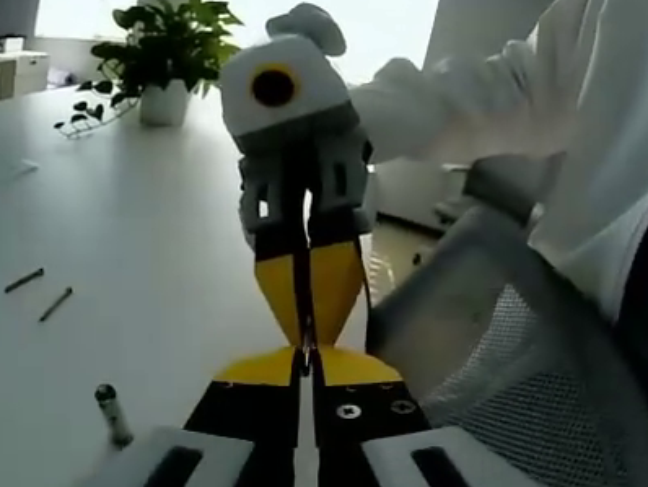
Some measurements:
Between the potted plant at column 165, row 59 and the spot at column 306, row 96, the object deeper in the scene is the potted plant at column 165, row 59.
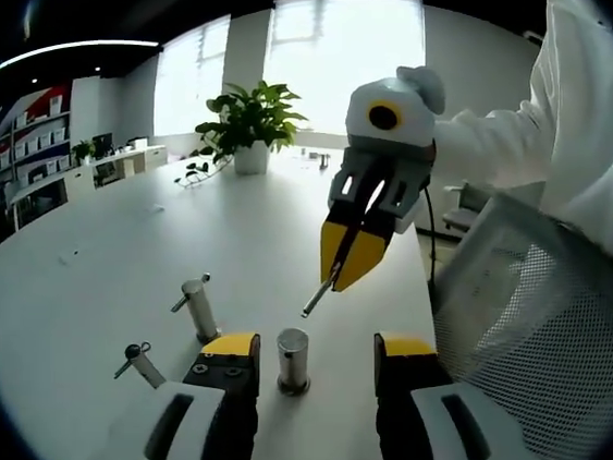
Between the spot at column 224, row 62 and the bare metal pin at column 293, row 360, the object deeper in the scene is the spot at column 224, row 62.
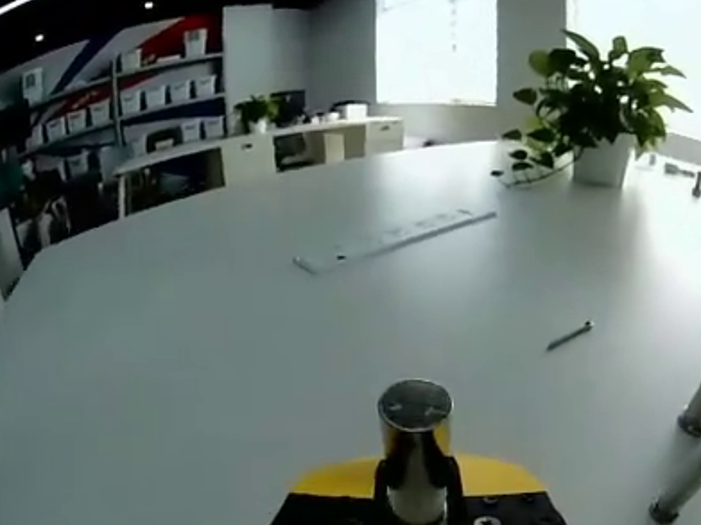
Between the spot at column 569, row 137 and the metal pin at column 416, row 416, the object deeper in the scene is the spot at column 569, row 137.
